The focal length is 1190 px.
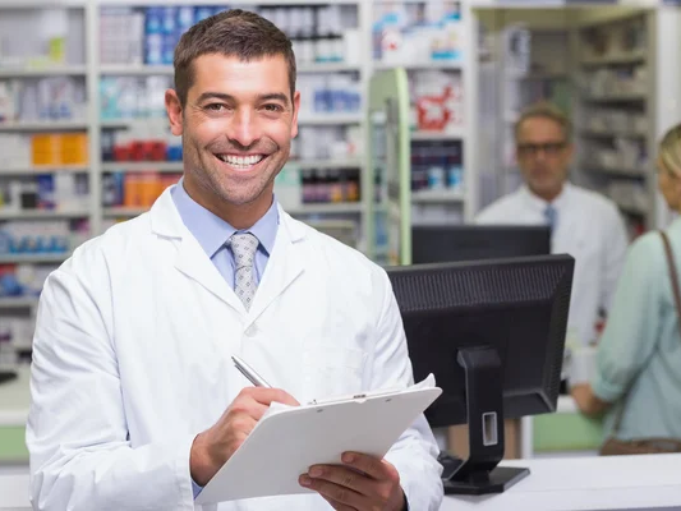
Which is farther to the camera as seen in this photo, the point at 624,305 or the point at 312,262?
the point at 624,305

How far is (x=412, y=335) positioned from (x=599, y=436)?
1634mm

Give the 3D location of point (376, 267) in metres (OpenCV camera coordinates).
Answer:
(0.06, 0.02, 2.07)

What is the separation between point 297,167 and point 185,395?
571 centimetres

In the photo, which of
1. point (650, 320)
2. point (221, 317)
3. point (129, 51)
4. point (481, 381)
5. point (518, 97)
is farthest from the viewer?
point (518, 97)

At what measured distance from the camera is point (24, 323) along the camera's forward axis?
7573 mm

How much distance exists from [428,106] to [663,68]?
1.45 m

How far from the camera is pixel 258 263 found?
2001mm

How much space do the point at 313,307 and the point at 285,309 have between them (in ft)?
0.17

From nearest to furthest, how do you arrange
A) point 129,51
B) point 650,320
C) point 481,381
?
point 481,381 → point 650,320 → point 129,51

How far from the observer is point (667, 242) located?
3423 mm

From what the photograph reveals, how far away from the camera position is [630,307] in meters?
3.40

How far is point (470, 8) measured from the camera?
732cm

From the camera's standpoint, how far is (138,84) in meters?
7.52

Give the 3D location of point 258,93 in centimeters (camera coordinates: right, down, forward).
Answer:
(-13, -25, 185)

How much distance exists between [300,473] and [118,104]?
5995mm

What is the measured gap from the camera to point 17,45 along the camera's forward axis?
25.4 ft

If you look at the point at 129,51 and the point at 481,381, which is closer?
the point at 481,381

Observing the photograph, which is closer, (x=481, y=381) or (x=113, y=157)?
(x=481, y=381)

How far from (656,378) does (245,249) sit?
1.87 meters

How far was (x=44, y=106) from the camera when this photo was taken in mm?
7459

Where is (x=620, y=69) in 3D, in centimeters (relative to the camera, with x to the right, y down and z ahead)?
(205, -136, 865)

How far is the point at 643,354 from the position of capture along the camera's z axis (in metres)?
3.42
